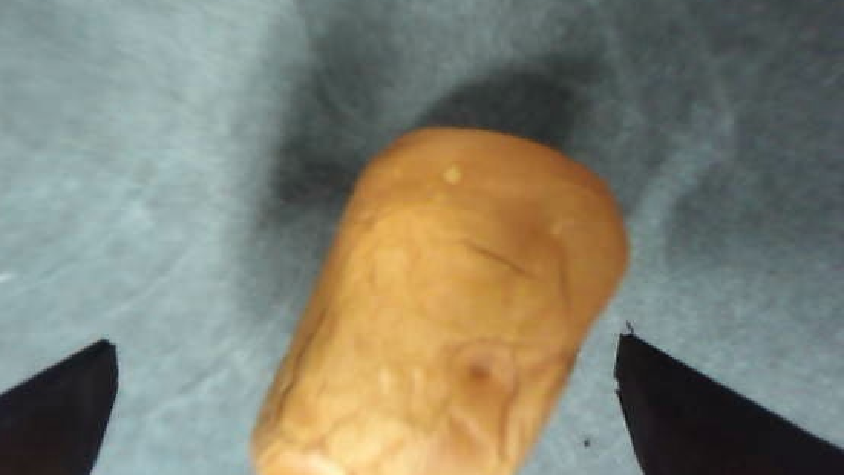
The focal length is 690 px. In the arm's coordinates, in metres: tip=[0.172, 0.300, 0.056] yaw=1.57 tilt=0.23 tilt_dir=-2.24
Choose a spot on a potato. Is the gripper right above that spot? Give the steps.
Potato: pixel (444, 350)
Where the gripper would land: (371, 361)
Error right in the picture ≈ 0.014 m
Error up in the picture ≈ 0.009 m
Picture right, in the arm's axes = (cos(yaw), sin(yaw)) = (cos(1.57), sin(1.57)) = (0.001, 1.000)
Picture up, in the arm's axes = (-sin(yaw), cos(yaw)) = (-1.000, 0.001)
Move = error right × picture right + error up × picture up = 0.014 × (0.001, 1.000) + 0.009 × (-1.000, 0.001) = (-0.009, 0.014) m
New position = tip + move = (0.172, 0.300) + (-0.009, 0.014) = (0.163, 0.314) m
Length of the move = √((-0.009)² + 0.014²) = 0.017 m
Lined up (within 0.02 m)? 0.017 < 0.02, so yes
